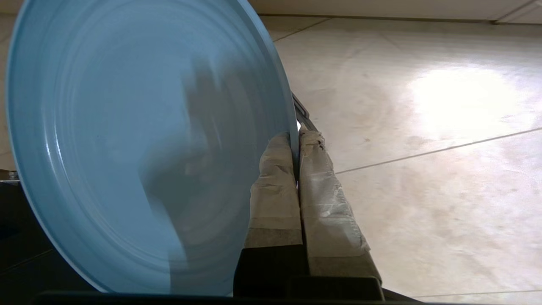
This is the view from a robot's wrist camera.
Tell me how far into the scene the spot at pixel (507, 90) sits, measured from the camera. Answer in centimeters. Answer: It's 51.0 centimeters away.
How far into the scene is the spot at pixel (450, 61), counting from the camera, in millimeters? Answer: 527 millimeters or so.
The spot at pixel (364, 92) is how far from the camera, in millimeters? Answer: Looks like 586 millimeters.
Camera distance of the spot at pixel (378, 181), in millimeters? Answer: It's 612 millimeters away.
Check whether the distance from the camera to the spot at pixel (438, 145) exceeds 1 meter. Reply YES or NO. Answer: NO
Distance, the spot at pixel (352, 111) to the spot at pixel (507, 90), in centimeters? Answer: Approximately 28.2 centimeters.
